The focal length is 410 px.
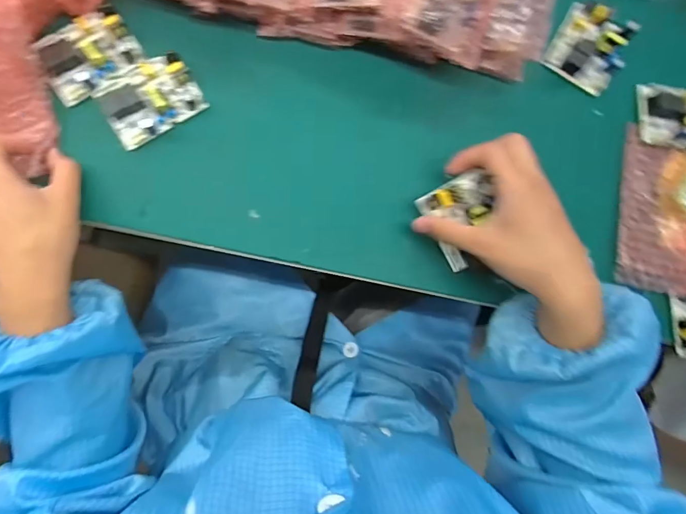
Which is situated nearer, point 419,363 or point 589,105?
point 589,105

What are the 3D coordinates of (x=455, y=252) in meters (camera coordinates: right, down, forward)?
(0.101, -0.006, 0.381)

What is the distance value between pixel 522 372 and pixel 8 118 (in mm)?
472

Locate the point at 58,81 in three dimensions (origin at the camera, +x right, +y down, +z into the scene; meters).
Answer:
(-0.256, -0.158, 0.334)

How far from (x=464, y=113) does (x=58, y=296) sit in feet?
1.32

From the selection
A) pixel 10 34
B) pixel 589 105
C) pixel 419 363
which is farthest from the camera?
pixel 419 363

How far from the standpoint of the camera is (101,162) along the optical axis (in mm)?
340

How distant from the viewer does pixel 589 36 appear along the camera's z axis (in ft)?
1.38

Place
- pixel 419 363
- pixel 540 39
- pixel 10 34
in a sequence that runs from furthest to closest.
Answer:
pixel 419 363 > pixel 540 39 > pixel 10 34

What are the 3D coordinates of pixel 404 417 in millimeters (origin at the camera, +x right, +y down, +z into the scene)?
(70, 186, 502)

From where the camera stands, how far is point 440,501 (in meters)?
0.32

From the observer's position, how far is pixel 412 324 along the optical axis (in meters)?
0.59

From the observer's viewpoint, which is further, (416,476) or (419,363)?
(419,363)

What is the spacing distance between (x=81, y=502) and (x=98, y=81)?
0.34 metres

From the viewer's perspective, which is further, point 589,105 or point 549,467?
point 589,105

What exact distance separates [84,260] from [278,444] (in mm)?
344

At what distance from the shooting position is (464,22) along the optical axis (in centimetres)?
34.1

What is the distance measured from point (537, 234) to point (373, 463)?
0.23 meters

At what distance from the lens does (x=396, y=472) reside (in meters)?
0.35

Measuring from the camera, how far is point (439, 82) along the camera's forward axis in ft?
1.28

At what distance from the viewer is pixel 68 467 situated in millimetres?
312

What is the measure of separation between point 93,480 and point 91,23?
0.39 metres

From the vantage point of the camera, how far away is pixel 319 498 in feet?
0.96
